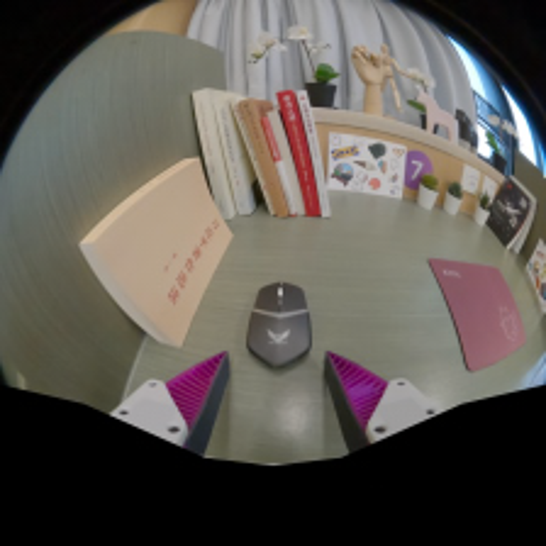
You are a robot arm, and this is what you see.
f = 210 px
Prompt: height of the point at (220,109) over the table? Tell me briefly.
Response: Measured up from the table, the point at (220,109) is at 22.2 cm.

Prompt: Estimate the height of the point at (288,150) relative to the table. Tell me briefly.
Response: Measured up from the table, the point at (288,150) is at 13.4 cm.

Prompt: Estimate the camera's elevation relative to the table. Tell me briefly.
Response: The lens's height over the table is 20.6 cm.

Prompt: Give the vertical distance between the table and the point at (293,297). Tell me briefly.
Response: The point at (293,297) is 2.5 cm above the table.

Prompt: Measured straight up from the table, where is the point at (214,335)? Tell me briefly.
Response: Relative to the table, the height of the point at (214,335) is 0.0 cm.

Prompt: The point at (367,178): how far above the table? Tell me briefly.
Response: The point at (367,178) is 4.2 cm above the table.

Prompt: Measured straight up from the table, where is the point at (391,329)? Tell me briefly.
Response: Measured up from the table, the point at (391,329) is at 0.0 cm.

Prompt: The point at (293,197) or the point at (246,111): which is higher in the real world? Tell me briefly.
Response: Of the point at (293,197) and the point at (246,111), the point at (246,111) is higher.

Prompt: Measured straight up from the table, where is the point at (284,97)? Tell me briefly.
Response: The point at (284,97) is 23.3 cm above the table.

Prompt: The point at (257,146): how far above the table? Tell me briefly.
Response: Relative to the table, the height of the point at (257,146) is 14.5 cm.

